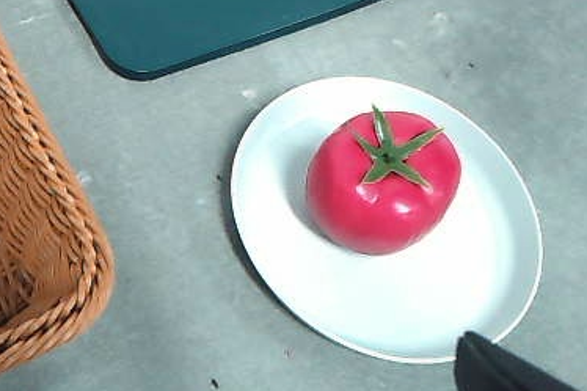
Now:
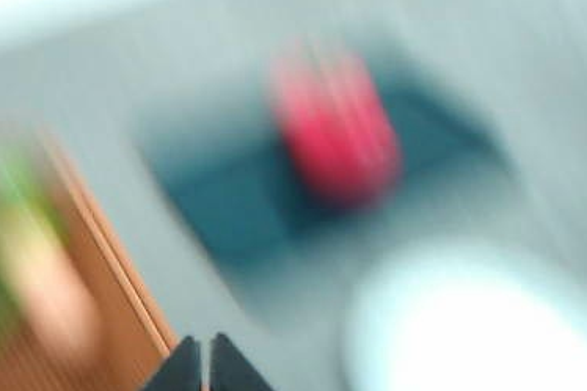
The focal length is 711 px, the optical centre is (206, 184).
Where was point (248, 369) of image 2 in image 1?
on the gripper
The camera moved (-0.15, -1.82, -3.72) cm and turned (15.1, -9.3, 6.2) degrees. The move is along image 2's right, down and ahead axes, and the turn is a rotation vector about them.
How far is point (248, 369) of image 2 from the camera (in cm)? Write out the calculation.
Same point in image 1: it moves with the camera, so can't triangulate
Estimated depth ≈ 10.7 cm
